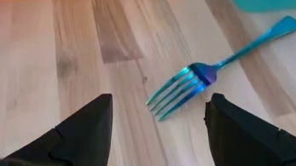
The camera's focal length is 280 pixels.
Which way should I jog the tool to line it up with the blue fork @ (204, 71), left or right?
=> right
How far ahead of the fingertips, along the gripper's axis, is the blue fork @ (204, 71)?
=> 4.9 inches
